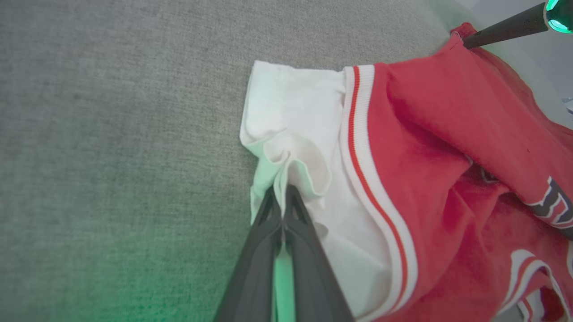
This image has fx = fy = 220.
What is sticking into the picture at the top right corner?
A dark pointed tool with a green light
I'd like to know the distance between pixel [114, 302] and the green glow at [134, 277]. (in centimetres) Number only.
1.0
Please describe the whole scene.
Dark gripper jaws at the bottom are pinching the white part of a red and white piece of clothing. It lies on a greyish-beige woven surface, with a green glow near the bottom. Another dark tool with a green light reaches the red fabric at the top right.
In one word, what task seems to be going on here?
Folding
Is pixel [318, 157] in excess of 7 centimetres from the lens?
Yes
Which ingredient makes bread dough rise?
Yeast
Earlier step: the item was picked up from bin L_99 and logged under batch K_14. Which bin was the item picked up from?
Bin L_99
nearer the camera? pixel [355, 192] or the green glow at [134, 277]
green glow at [134, 277]
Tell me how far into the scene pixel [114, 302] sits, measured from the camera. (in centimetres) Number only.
7.2
